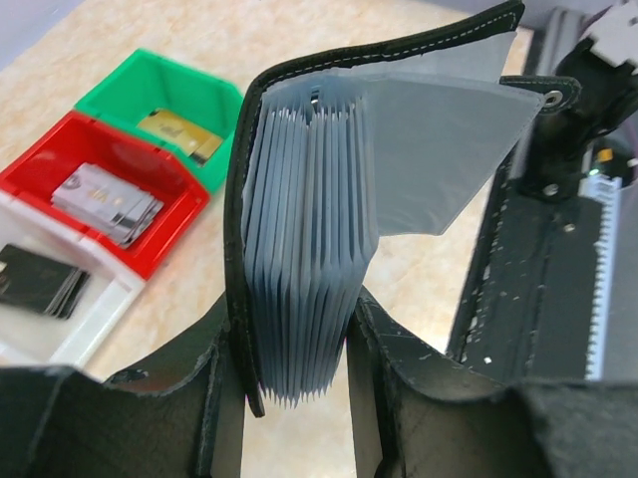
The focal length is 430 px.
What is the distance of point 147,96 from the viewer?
0.55 m

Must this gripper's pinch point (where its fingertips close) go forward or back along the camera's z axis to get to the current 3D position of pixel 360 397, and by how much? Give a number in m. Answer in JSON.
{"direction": "back", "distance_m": 0.037}

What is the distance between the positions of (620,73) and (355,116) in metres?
0.45

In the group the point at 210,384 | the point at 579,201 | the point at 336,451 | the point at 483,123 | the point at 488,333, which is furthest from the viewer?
the point at 579,201

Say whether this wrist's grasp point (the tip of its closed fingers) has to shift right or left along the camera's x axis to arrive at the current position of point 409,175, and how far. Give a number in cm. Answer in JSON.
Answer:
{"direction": "right", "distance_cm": 3.7}

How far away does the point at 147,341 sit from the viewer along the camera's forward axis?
0.43 metres

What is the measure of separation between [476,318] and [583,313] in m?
0.11

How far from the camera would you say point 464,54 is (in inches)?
5.17

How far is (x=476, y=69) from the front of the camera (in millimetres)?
135

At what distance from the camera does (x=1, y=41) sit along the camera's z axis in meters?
0.61

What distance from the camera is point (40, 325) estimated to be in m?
0.42

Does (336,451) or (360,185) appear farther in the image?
(336,451)

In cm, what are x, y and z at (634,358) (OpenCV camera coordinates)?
(31.6, 12.0, 44.2)

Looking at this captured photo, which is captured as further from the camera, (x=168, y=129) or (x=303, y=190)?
(x=168, y=129)

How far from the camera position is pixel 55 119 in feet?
1.86

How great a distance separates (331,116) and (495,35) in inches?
2.51

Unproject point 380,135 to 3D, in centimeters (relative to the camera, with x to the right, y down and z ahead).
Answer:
(1.9, -3.2, 13.5)

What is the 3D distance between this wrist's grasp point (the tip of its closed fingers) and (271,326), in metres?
0.06

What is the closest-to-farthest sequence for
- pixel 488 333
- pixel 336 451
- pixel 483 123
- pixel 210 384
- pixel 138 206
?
pixel 210 384 → pixel 483 123 → pixel 336 451 → pixel 488 333 → pixel 138 206

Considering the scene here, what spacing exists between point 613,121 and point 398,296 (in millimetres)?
301

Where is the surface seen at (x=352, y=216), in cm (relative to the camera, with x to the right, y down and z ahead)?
(0.7, -0.5, 9.5)

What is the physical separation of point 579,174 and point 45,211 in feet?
1.99

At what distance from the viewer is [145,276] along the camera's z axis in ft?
1.40

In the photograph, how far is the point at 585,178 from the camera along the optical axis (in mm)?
551

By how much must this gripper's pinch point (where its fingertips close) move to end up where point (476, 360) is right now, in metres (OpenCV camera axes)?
(0.162, 0.102, 0.285)

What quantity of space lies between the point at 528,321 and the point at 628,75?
263 millimetres
